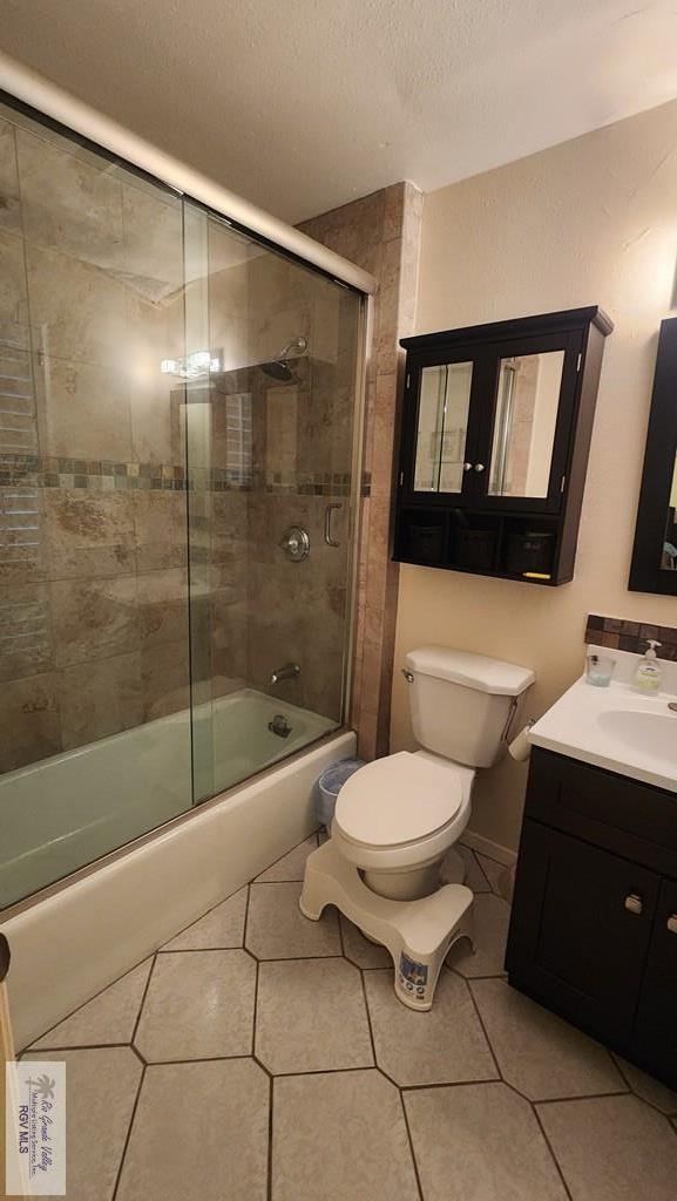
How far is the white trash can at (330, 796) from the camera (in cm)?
208.4
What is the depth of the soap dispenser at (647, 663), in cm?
153.2
